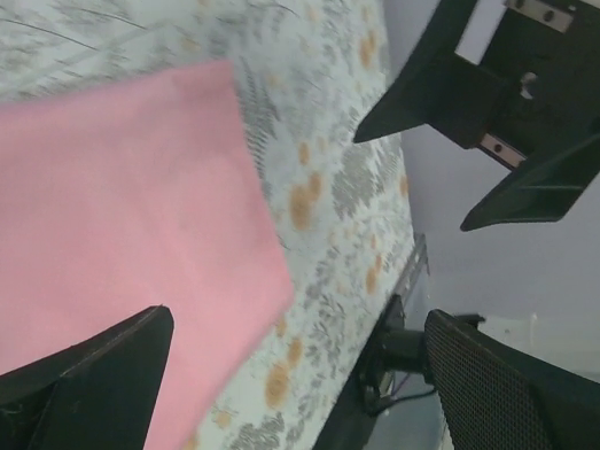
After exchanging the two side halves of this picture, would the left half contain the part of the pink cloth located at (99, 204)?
No.
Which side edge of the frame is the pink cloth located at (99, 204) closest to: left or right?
Left.
